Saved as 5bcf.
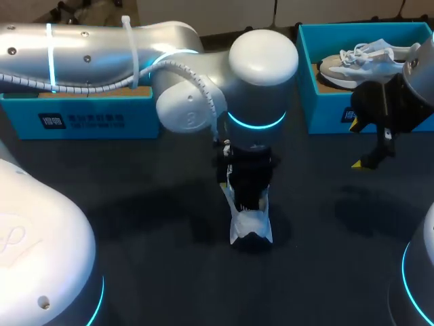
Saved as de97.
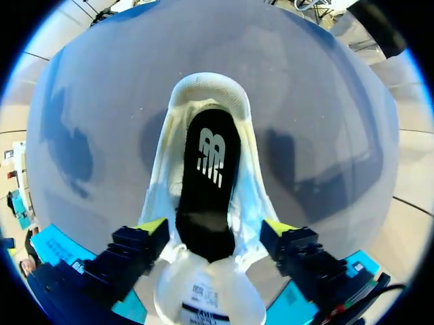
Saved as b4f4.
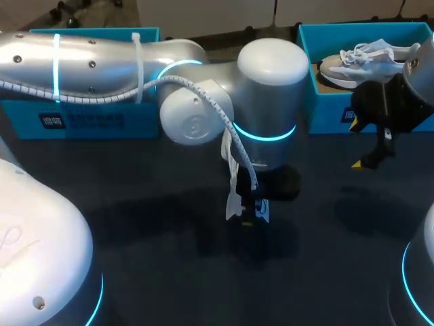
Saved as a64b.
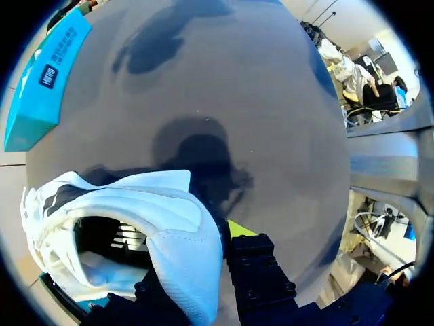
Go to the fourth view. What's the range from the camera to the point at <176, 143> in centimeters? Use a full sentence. In camera coordinates, the point at <176, 143> has a depth of 18.8 cm.
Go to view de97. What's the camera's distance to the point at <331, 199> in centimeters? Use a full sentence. By my estimate, the point at <331, 199> is 20.5 cm from the camera.
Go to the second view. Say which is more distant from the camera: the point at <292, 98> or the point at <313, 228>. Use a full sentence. Of the two, the point at <292, 98> and the point at <313, 228>, the farther is the point at <313, 228>.
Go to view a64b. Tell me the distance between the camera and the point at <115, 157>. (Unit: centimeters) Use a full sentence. The range from the camera to the point at <115, 157> is 17.9 cm.
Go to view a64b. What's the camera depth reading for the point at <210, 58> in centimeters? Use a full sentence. Along the camera's viewing axis, the point at <210, 58> is 18.6 cm out.
